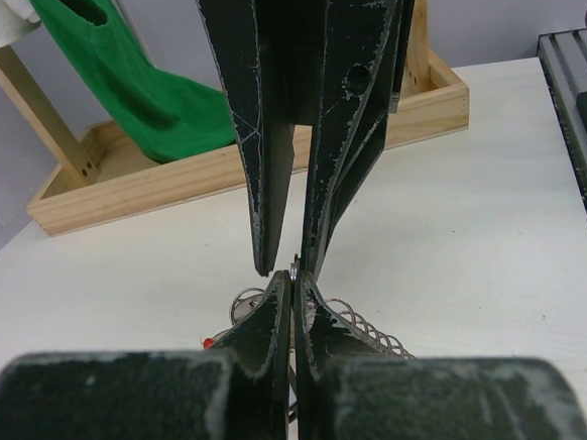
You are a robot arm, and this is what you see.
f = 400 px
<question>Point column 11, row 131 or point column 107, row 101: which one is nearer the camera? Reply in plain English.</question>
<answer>It looks like point column 107, row 101 is nearer.</answer>
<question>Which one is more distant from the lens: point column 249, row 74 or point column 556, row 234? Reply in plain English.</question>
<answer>It's point column 556, row 234.</answer>
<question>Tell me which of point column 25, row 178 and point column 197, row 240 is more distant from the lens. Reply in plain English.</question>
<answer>Point column 25, row 178, by depth.</answer>
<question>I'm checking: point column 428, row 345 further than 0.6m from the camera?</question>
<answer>no</answer>
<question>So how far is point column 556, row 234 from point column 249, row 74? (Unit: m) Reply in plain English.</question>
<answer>About 0.306m, straight-line.</answer>
